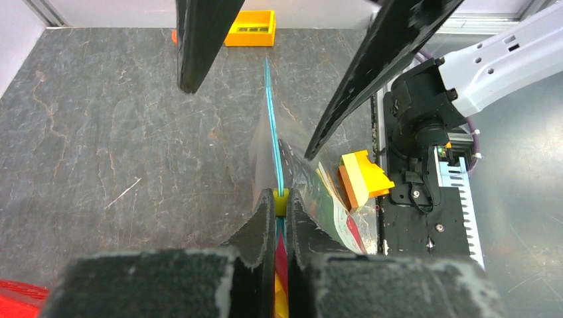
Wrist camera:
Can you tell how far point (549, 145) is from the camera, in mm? About 440 millimetres from the camera.
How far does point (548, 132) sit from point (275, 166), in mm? approx 522 millimetres
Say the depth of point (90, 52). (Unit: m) Roughly 0.591 metres from the viewpoint.
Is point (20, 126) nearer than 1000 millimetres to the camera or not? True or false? True
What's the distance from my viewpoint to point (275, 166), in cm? 14.5 centimetres.
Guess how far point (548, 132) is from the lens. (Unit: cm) The camera is 45.0 centimetres from point (548, 132).
